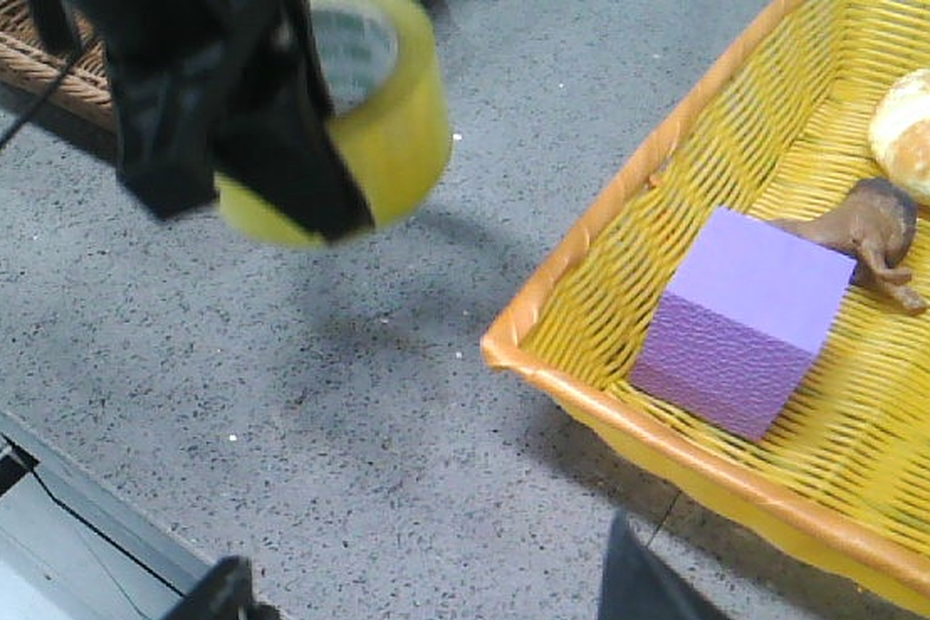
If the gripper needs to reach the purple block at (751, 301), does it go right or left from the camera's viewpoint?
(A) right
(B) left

(A) right

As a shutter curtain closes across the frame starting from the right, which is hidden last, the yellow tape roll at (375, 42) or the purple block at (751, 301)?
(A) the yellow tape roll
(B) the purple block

(A) the yellow tape roll

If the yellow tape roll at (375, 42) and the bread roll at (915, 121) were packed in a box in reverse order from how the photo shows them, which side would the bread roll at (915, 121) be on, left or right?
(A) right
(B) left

(B) left

